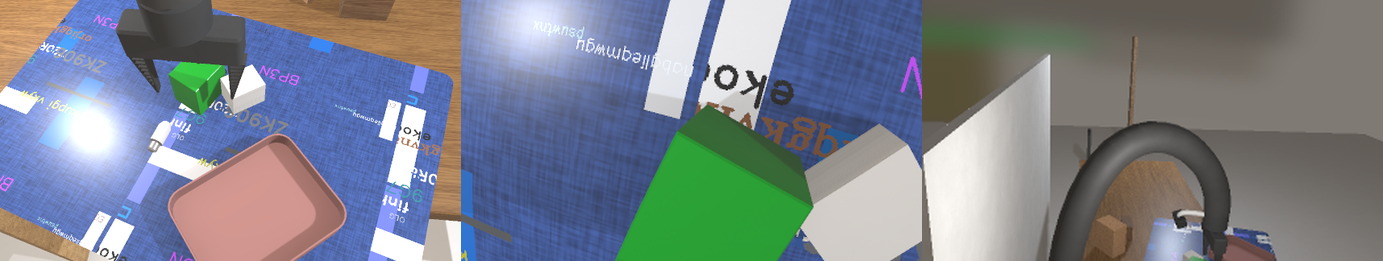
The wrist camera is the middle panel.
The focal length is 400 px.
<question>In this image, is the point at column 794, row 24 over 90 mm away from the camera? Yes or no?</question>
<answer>yes</answer>
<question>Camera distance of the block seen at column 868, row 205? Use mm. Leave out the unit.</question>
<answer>133</answer>
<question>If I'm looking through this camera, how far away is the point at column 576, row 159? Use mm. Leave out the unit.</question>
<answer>198</answer>
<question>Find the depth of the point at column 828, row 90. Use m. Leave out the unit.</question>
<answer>0.167</answer>
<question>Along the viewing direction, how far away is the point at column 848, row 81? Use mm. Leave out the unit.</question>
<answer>164</answer>
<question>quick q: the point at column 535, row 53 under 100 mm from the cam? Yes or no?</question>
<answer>no</answer>
